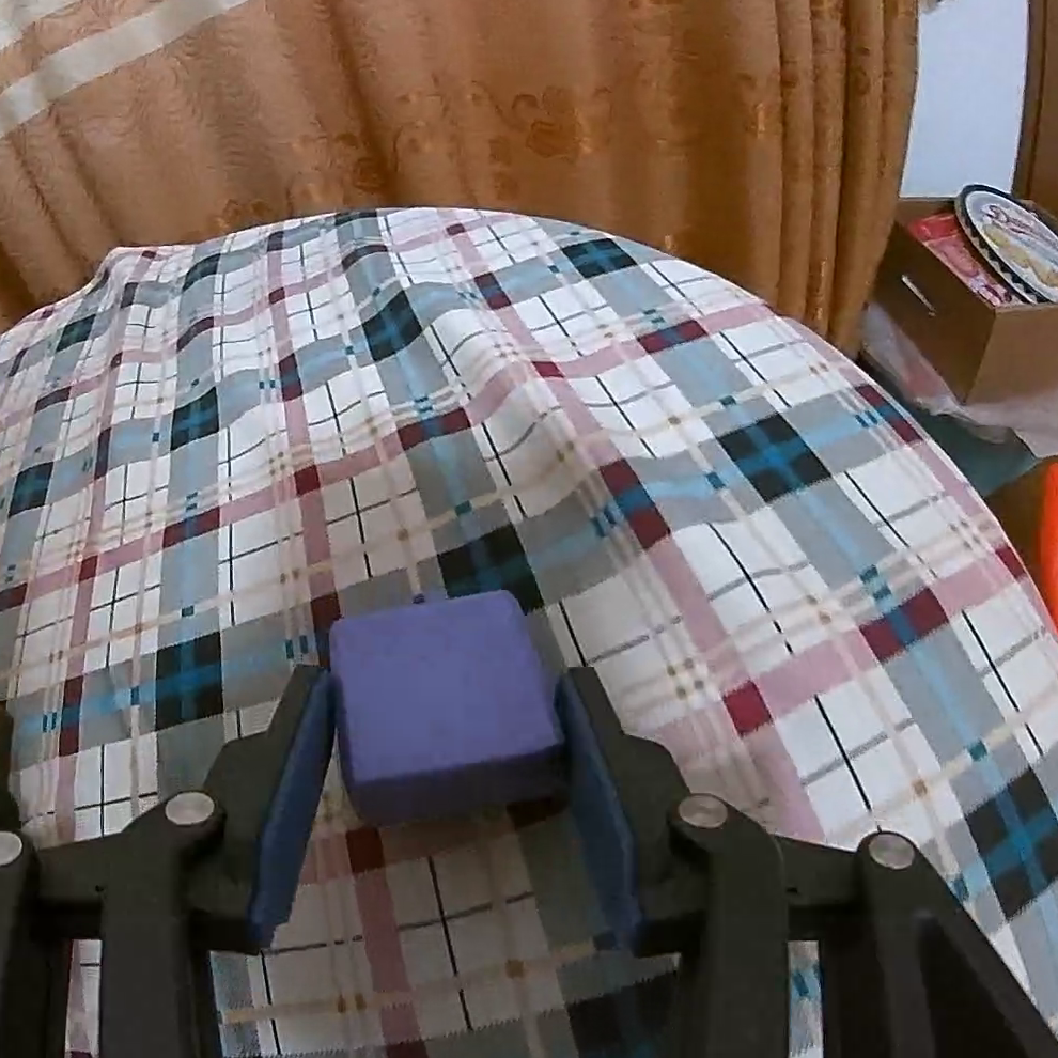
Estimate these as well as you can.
Measured against the purple block located at (447,725), the cardboard box located at (981,368) falls to the right in the image.
The vertical direction in the picture that takes the cardboard box located at (981,368) to the purple block located at (447,725) is down.
Pushing the purple block located at (447,725) to the cardboard box located at (981,368) moves it, in depth from the camera, farther
